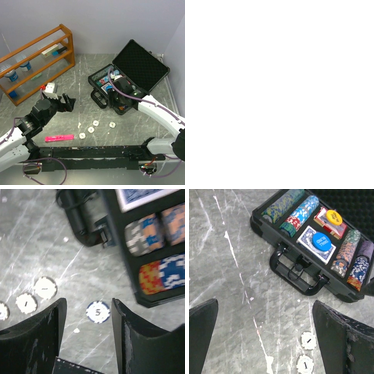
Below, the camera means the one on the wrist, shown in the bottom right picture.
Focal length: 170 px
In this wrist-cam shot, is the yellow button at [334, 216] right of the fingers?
Yep.
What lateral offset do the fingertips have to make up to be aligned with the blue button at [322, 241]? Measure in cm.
Close to 12.3 cm right.
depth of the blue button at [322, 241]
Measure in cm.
38.8 cm from the camera.
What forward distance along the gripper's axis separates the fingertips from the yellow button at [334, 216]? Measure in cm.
Estimated 33.6 cm.
